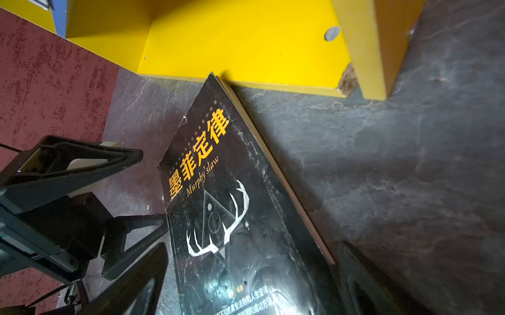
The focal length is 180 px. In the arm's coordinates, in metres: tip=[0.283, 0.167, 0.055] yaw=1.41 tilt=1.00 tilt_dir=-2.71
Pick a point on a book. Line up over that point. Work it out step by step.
Book: at (255, 263)
Going straight down, the gripper lands at: (274, 247)
Gap right in the picture ~ -0.017 m
Gap up in the picture ~ -0.010 m
Picture right, in the arm's axes = (cos(yaw), sin(yaw)) = (cos(1.41), sin(1.41)) = (0.160, 0.987)
Picture up, in the arm's axes = (-sin(yaw), cos(yaw)) = (-0.987, 0.160)
Move = gap right * picture right + gap up * picture up = -0.017 * (0.160, 0.987) + (-0.010) * (-0.987, 0.160) = (0.007, -0.018) m
New position = tip + move = (0.283, 0.167) + (0.007, -0.018) = (0.290, 0.149) m
Length of the move = sqrt(0.007**2 + (-0.018)**2) = 0.019 m
Lined up before moving (within 0.02 m)? 0.019 < 0.02, so yes
